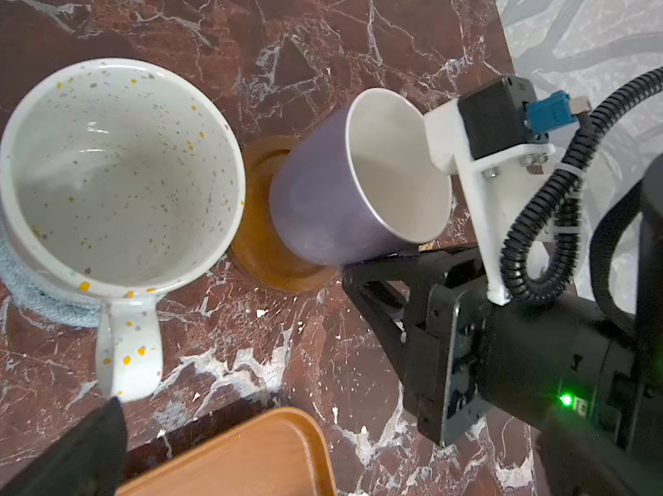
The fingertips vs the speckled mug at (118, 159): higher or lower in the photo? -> In the photo, the fingertips appear lower than the speckled mug at (118, 159).
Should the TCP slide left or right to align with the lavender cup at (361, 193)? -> Right.
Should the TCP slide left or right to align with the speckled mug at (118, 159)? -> Left.
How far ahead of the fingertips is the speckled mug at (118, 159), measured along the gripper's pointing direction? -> The speckled mug at (118, 159) is 16.9 cm ahead.
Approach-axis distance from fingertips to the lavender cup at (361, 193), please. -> About 13.1 cm, forward only.
